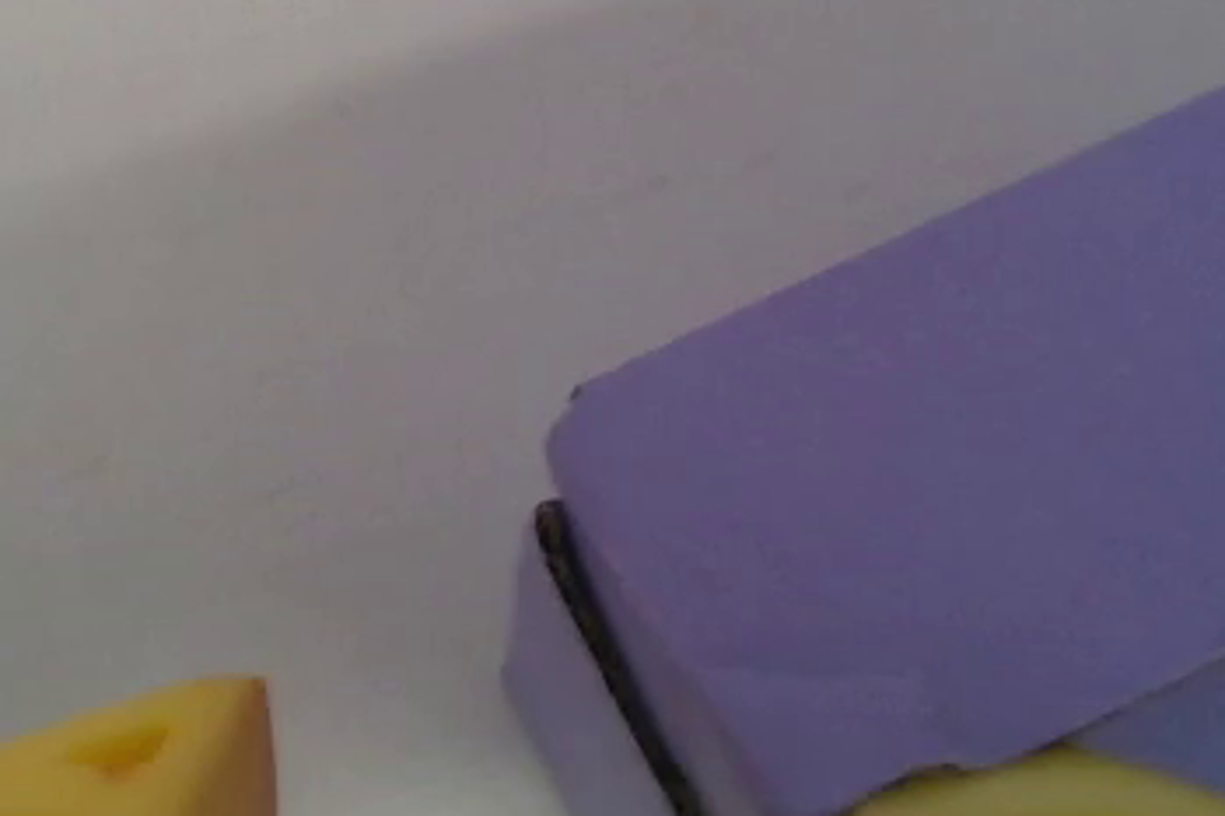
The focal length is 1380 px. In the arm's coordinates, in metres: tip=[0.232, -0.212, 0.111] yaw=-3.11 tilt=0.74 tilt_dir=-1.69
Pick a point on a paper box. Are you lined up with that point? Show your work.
Paper box: pixel (1205, 457)
Where the gripper would land, going straight down: (439, 678)
Error right in the image ≈ 0.040 m
Error up in the image ≈ 0.018 m
Image right, in the arm's axes = (cos(yaw), sin(yaw)) = (cos(-3.11), sin(-3.11)) = (-1.000, -0.032)
Image up, in the arm's axes = (-sin(yaw), cos(yaw)) = (0.032, -1.000)
Move = error right · image right + error up · image up = 0.040 · (-1.000, -0.032) + 0.018 · (0.032, -1.000) = (-0.039, -0.019) m
Target = tip + move = (0.232, -0.212) + (-0.039, -0.019) = (0.193, -0.231) m
Length of the move = √((-0.039)² + (-0.019)²) = 0.043 m
Lined up (within 0.02 m)? 0.043 ≥ 0.02, so no
